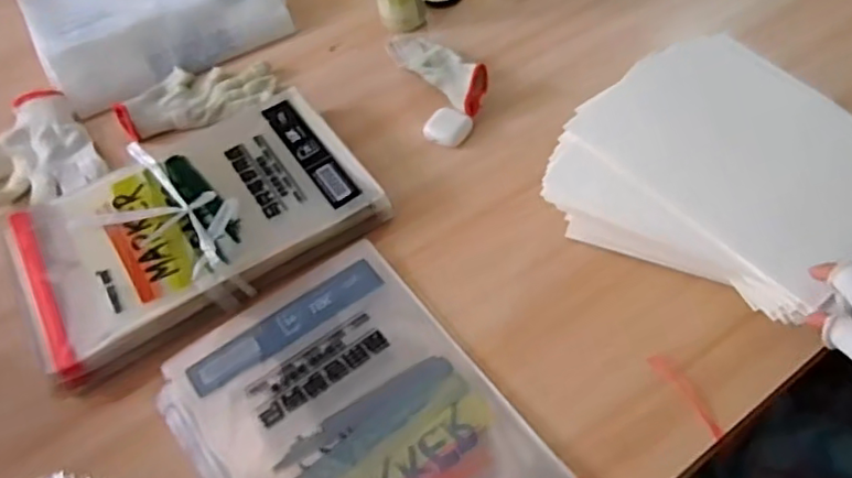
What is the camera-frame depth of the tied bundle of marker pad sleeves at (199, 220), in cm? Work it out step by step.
Edges: (29, 311), (347, 146)
True span across the line of sight ≈ 37.0 cm
Span in pixels = √((347 − 29)² + (311 − 146)²) = 358 px
Focal length ≈ 660 px
Distance = focal length × true span ÷ span in pixels = 660 × 37.0 ÷ 358 = 68.2 cm
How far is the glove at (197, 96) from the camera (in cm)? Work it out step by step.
Edges: (121, 127), (270, 65)
True span across the line of sight ≈ 20.4 cm
Span in pixels = √((270 − 121)² + (127 − 65)²) = 161 px
Distance = focal length × true span ÷ span in pixels = 660 × 20.4 ÷ 161 = 83.6 cm
